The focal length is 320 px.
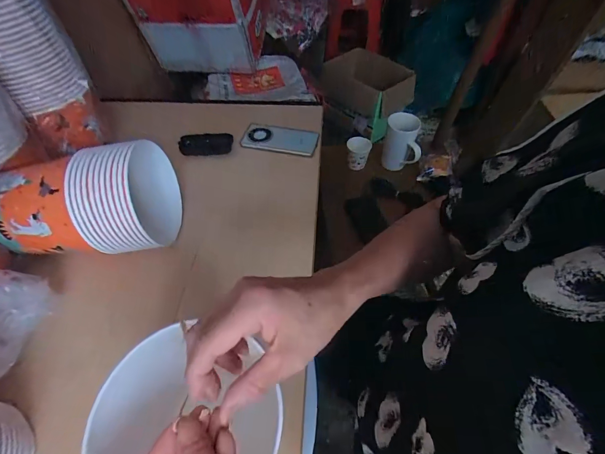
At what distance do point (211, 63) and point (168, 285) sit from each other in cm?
94.3

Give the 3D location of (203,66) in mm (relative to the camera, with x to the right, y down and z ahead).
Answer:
(-367, -591, 1168)

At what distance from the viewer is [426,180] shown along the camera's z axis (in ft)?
2.90

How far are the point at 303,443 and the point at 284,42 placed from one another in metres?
1.33

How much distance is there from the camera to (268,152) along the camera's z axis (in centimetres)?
68.0

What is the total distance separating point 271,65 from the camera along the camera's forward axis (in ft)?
3.91

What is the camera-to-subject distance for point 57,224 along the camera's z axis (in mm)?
425

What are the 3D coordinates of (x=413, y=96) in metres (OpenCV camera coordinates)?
(0.607, -0.708, 1.718)

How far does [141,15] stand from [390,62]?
116.5 centimetres

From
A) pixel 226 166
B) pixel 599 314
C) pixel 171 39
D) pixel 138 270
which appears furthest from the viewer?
pixel 171 39

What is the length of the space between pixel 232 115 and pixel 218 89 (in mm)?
377

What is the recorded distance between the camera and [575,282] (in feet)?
0.59

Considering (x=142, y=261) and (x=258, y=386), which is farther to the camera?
(x=142, y=261)

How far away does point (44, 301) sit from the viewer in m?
0.43

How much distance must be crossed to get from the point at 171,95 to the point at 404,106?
121.6 cm

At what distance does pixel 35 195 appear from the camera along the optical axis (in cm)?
41.7

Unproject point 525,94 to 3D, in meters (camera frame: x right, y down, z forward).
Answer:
(0.634, -0.376, 0.898)

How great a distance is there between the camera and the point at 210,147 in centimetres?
67.5

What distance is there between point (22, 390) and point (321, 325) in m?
0.42

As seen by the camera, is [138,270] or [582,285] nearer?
[582,285]

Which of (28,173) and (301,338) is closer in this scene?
(301,338)

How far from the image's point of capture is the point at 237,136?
34.99 inches

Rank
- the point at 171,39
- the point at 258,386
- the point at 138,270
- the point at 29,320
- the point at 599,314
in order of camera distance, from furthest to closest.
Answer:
the point at 171,39 > the point at 138,270 > the point at 29,320 > the point at 258,386 > the point at 599,314
